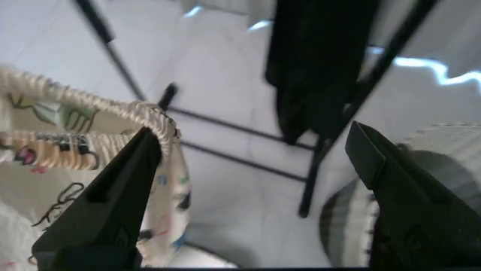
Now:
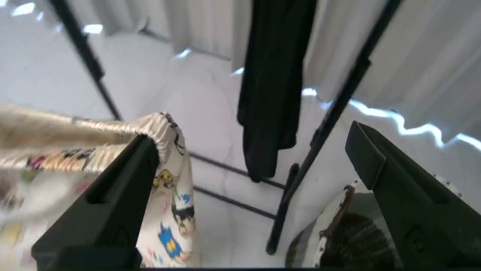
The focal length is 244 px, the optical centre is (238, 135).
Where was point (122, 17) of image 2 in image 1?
out of view
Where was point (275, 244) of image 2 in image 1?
[307, 207]
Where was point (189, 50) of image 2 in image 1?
[199, 7]
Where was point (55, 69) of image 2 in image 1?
[61, 39]
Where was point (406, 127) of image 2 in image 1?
[447, 76]
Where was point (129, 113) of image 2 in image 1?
[142, 77]
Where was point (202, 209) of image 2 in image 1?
[225, 175]
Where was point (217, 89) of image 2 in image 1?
[233, 48]
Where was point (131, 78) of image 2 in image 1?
[140, 43]
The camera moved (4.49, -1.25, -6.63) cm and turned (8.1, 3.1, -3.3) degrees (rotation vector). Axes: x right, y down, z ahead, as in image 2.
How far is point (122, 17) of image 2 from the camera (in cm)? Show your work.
Same point in image 1: out of view, so can't triangulate
Estimated depth ≈ 161.4 cm
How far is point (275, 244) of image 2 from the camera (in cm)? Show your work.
Same point in image 1: (307, 207)
Lens distortion: small
With the camera's turn undone = (307, 207) rotated by (-8.1, -3.1, 3.3) degrees = (291, 249)
Disparity in x = 291 - 275 = 16 px
Pixels from centre = 291 - 238 = 53 px
Depth = (focal length · move right - pixels from centre · move ahead) / disparity = (244 · 4.49 - 53 · (-6.63)) / 16 = (1095.56 - (-351.39)) / 16 = 1446.95 / 16 = 90.4 cm
